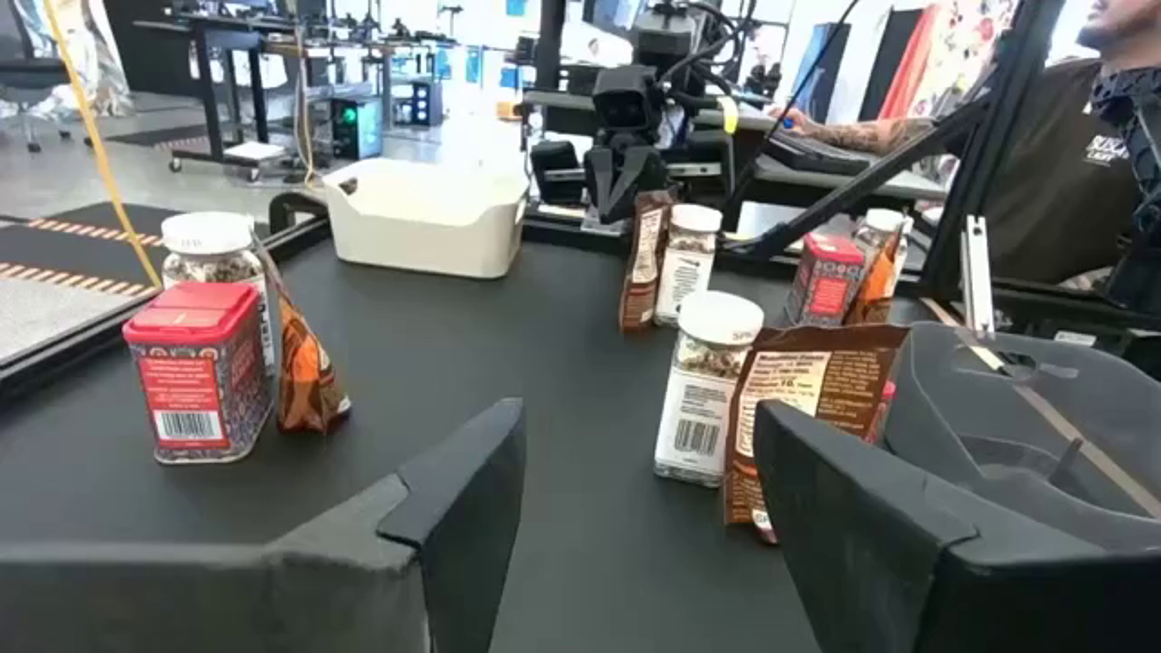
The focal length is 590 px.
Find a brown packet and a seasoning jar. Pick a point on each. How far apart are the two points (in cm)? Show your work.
Brown packet: pixel (655, 200), depth ≈ 51.4 cm
Seasoning jar: pixel (719, 323), depth ≈ 30.9 cm
Difference across the image ≈ 11.1 cm
Depth difference = 51.4 - 30.9 = 20.5 cm
Total distance = √(difference across the image² + depth difference²) = √(11.1² + 20.5²) = 23.3 cm
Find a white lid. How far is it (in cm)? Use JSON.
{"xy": [204, 234], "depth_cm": 34.2}
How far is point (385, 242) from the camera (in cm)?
59.1
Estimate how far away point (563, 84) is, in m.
1.09
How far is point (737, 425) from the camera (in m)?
0.30
